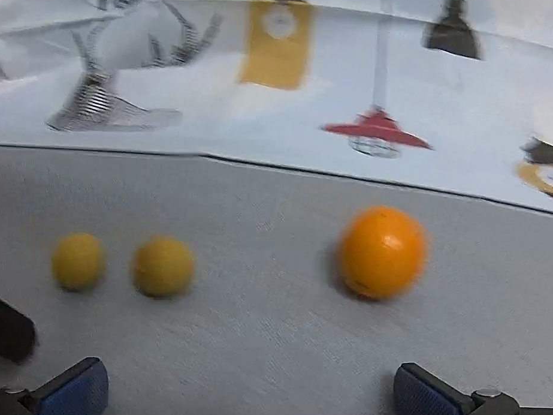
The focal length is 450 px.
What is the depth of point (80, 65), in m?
0.43
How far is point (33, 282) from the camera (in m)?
0.20
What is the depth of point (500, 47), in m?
0.35
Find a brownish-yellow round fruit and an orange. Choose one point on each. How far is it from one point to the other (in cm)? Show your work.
Brownish-yellow round fruit: pixel (77, 256), depth ~ 19.7 cm
Orange: pixel (383, 250), depth ~ 17.6 cm
Gap across the image ~ 13.4 cm
Depth gap = 19.7 - 17.6 = 2.1 cm
Straight-line distance = sqrt(gap across the image**2 + depth gap**2) = sqrt(13.4**2 + 2.1**2) = 13.6 cm
